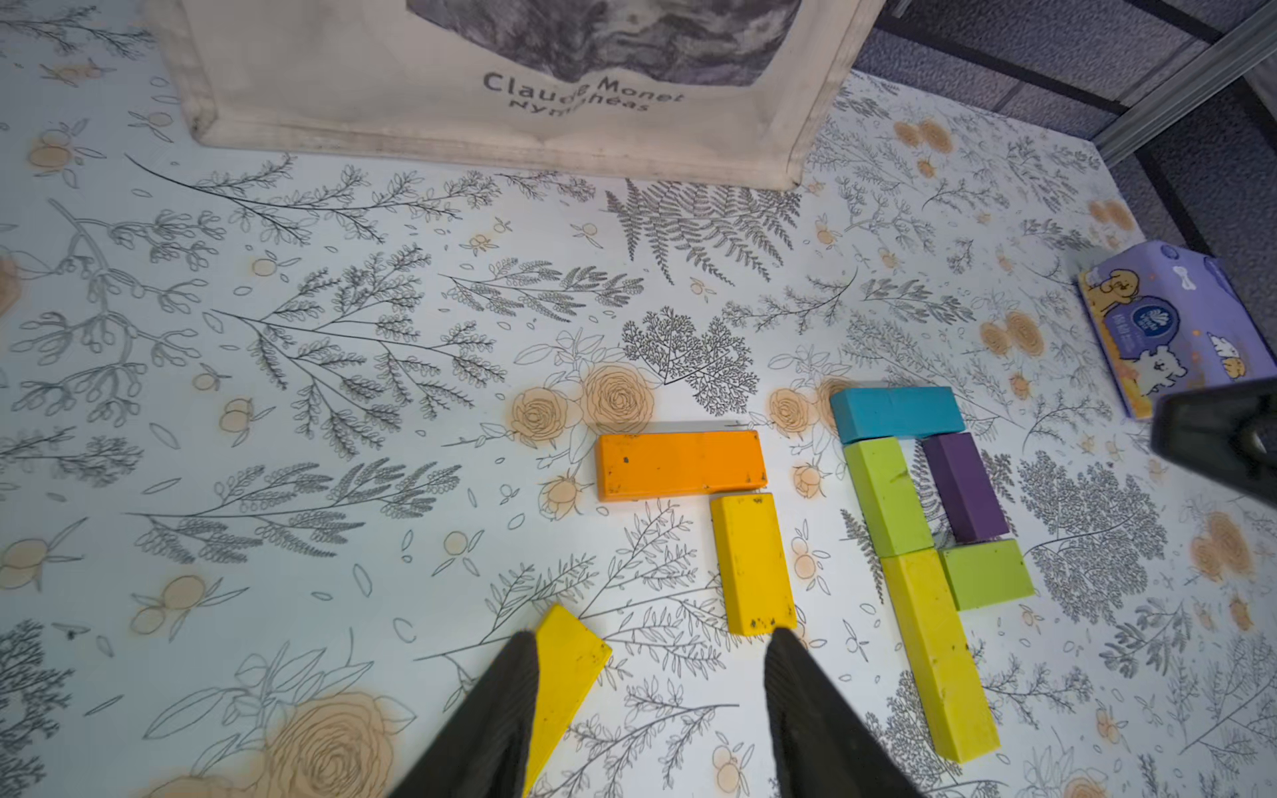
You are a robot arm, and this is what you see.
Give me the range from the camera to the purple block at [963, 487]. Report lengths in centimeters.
27.2

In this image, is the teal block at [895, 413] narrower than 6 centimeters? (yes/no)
Yes.

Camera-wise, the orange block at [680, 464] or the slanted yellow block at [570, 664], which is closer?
slanted yellow block

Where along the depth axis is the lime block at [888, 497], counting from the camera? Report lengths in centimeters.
25.2

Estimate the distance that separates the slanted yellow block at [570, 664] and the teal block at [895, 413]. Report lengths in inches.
8.9

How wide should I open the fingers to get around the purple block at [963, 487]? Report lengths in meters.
0.033

